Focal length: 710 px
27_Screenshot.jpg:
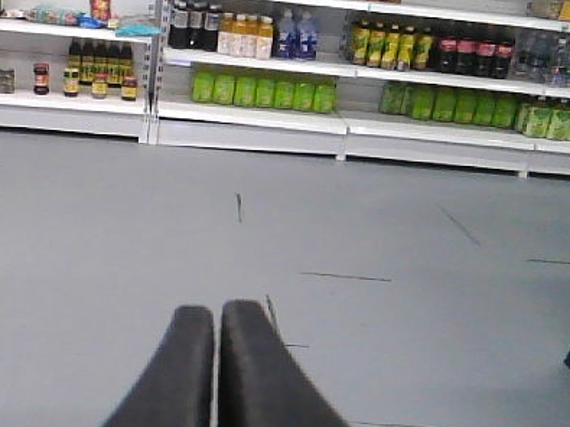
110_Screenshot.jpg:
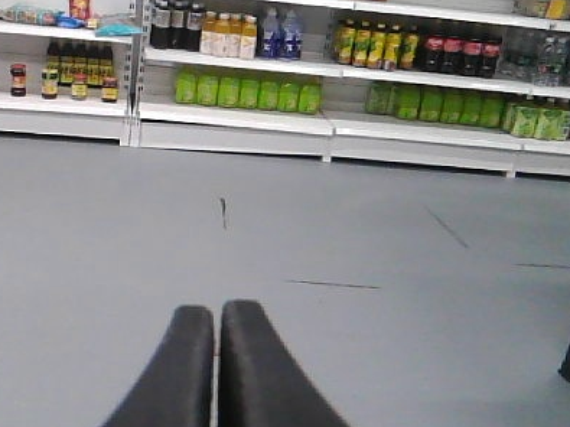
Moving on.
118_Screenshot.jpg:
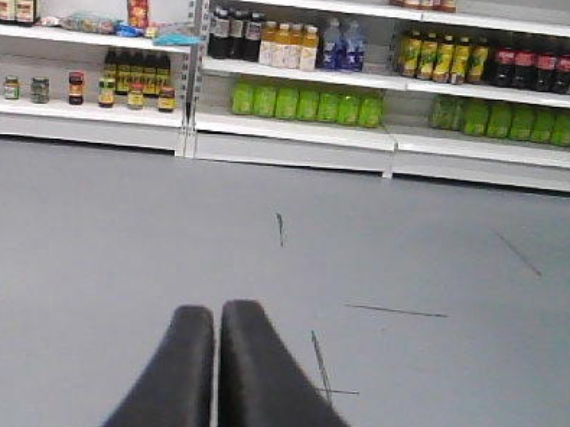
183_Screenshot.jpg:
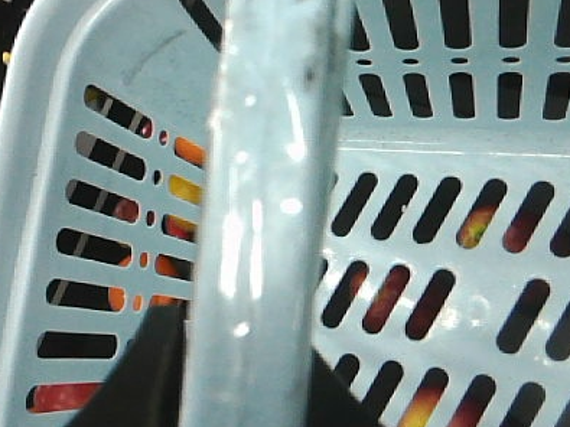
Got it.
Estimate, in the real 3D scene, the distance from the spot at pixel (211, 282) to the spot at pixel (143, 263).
0.7 feet.
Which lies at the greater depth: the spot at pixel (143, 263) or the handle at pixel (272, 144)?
The spot at pixel (143, 263).
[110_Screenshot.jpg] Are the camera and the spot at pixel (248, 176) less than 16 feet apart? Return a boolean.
True
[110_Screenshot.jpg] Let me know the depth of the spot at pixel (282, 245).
7.8 feet.
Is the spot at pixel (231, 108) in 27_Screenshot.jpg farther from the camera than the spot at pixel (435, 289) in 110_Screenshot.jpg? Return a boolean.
True
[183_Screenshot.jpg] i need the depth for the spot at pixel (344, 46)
0.3 feet.
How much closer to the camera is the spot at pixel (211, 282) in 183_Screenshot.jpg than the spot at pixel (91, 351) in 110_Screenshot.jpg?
5.2 feet.
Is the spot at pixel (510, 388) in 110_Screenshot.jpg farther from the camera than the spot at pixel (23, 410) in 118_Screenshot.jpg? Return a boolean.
True
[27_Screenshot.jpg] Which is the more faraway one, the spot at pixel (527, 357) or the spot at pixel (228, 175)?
The spot at pixel (228, 175).
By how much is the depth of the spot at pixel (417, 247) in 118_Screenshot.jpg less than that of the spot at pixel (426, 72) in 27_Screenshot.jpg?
2.9 feet.
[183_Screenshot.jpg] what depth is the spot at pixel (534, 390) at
1.0 feet.
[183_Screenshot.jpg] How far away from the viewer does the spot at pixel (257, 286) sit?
0.3 feet.
